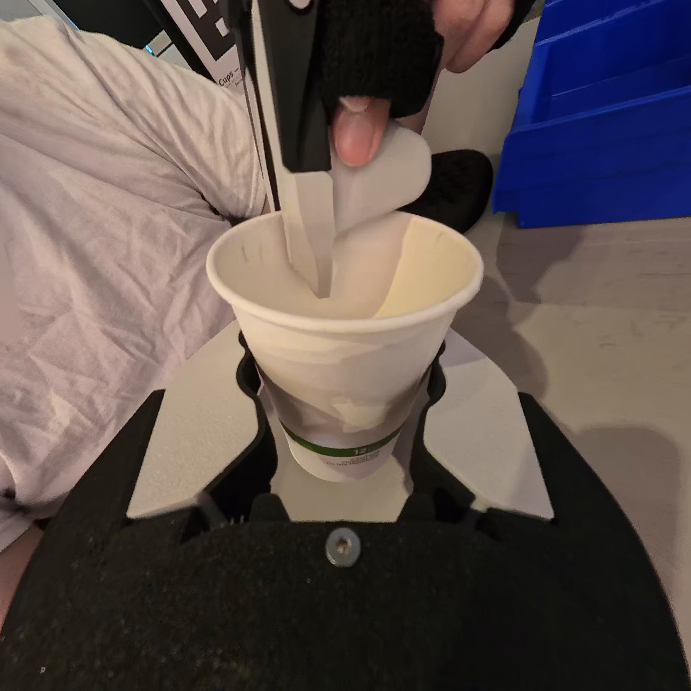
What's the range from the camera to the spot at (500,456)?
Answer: 6.9 centimeters
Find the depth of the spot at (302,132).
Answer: 8.6 centimeters
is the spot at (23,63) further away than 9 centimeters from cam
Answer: yes
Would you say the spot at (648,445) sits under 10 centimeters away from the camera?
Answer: no
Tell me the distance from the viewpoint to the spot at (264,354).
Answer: 8.8 centimeters
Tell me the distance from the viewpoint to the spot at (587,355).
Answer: 20.4 centimeters
